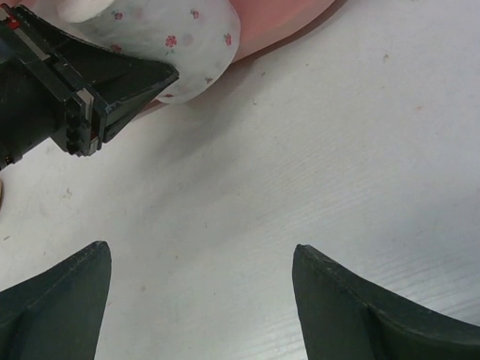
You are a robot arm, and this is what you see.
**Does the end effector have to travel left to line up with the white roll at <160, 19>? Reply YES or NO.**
YES

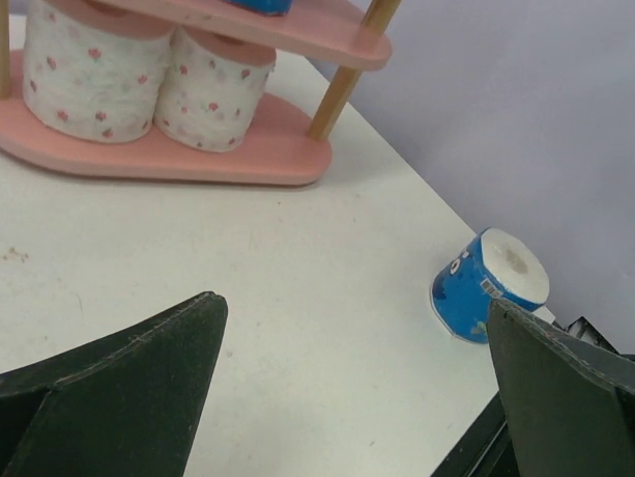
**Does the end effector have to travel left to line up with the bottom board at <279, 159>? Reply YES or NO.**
YES

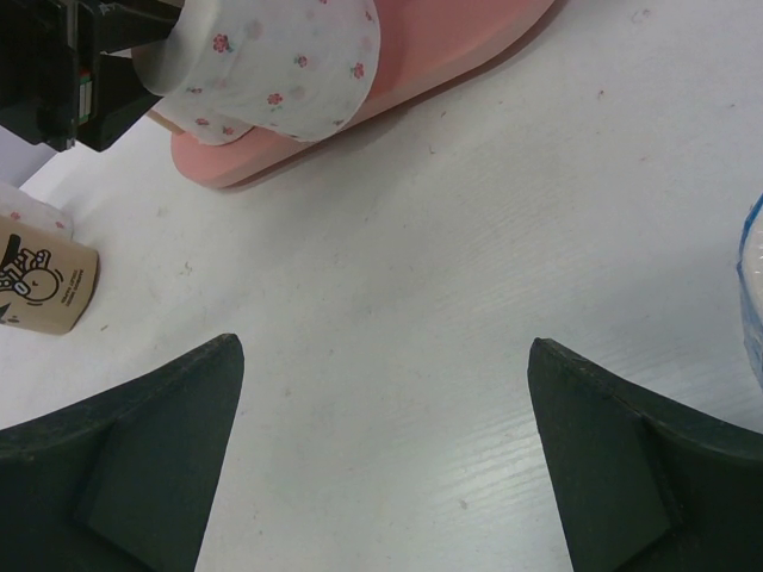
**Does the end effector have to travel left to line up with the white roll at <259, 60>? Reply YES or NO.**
YES

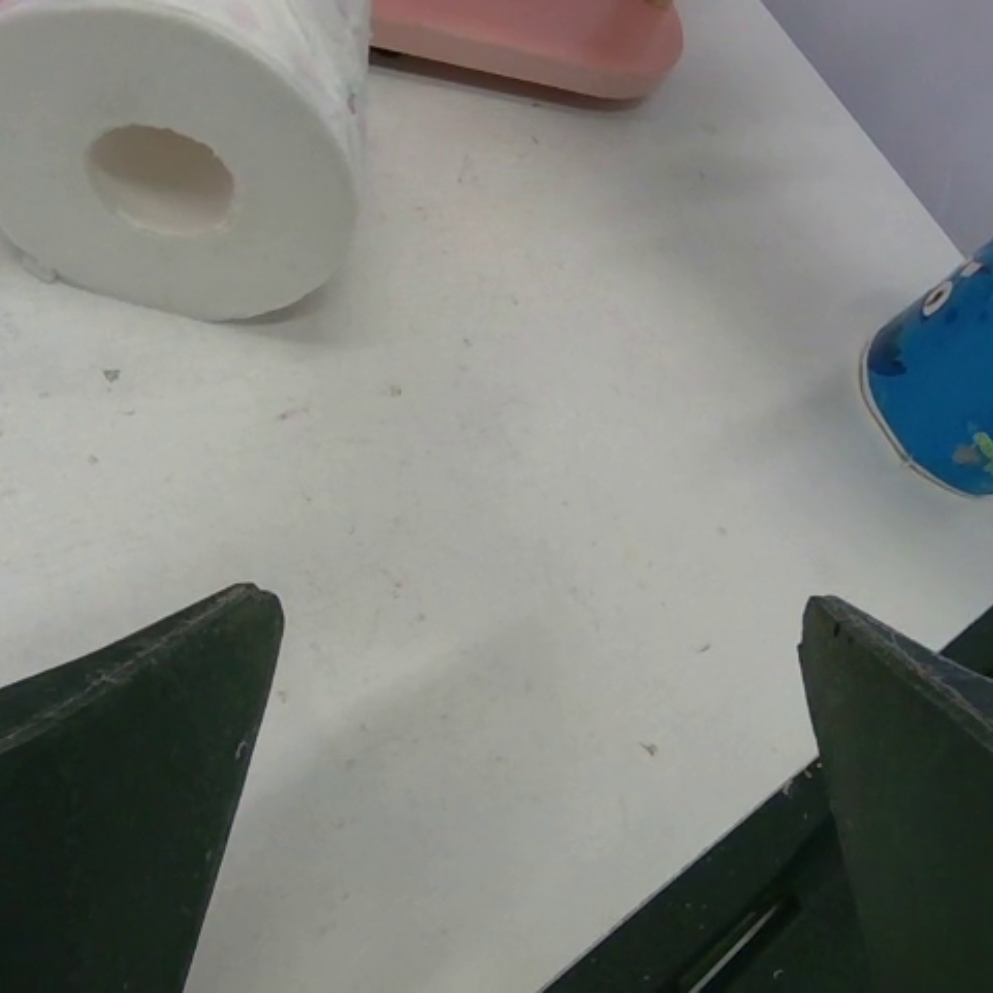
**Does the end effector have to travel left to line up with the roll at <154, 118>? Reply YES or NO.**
YES

